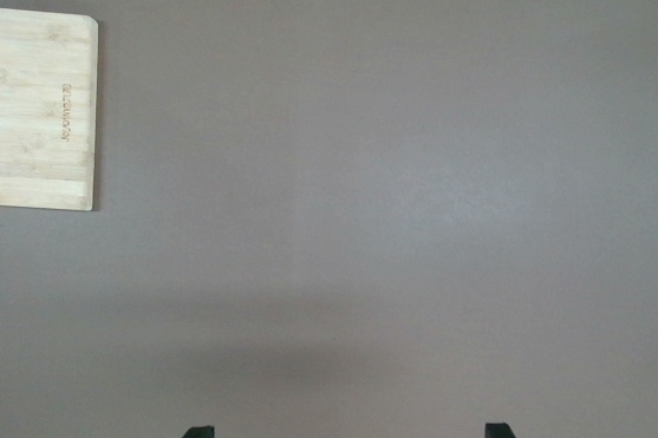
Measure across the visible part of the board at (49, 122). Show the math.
Actual size ~ 23.6 cm
Edges: (49, 13), (49, 207)
Size in the image = 207 - 13 = 194 px
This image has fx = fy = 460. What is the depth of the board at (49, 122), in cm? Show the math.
Depth = focal length * actual size / size in the image = 460 * 23.6 / 194 = 56.0 cm
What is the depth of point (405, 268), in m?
0.595
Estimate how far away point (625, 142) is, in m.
0.588
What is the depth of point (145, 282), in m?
0.591
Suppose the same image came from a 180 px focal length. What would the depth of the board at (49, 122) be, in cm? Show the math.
Depth = focal length * actual size / size in the image = 180 * 23.6 / 194 = 21.9 cm
